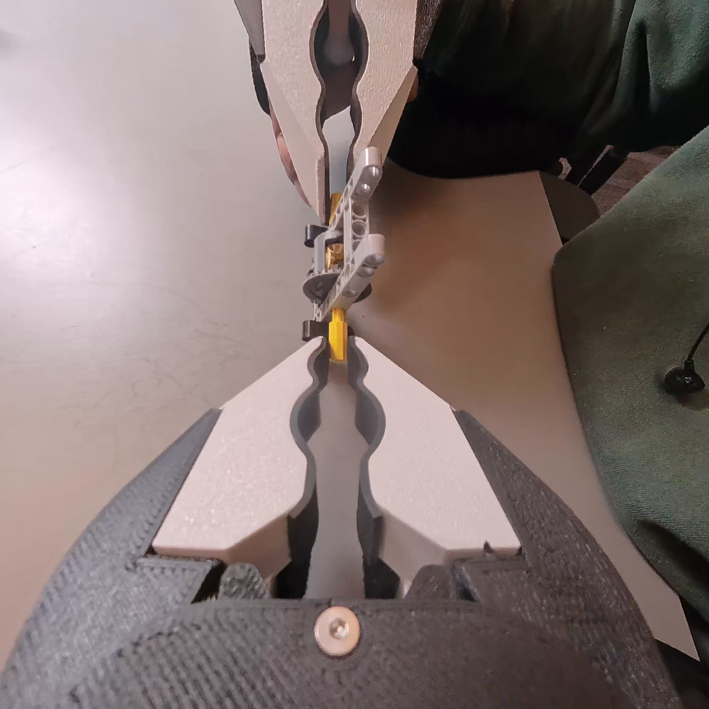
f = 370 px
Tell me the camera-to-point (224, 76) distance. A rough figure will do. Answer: 29 centimeters
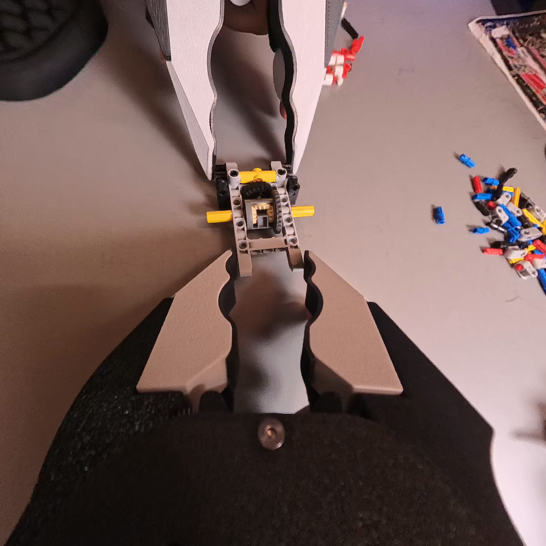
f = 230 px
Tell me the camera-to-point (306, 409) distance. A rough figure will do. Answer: 14 centimeters
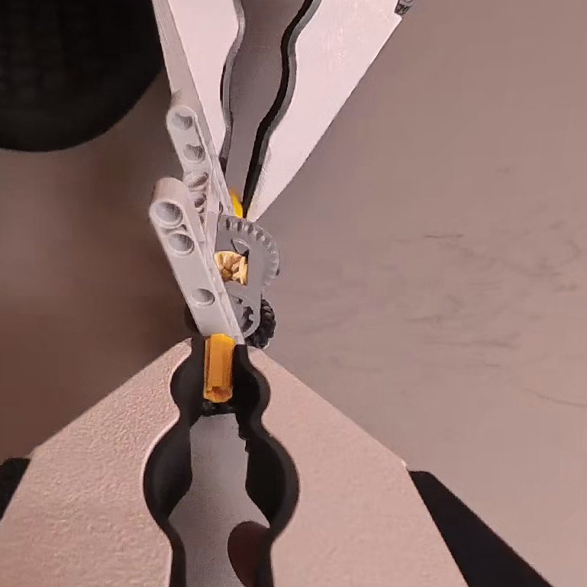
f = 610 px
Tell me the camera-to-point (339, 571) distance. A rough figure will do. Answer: 7 centimeters
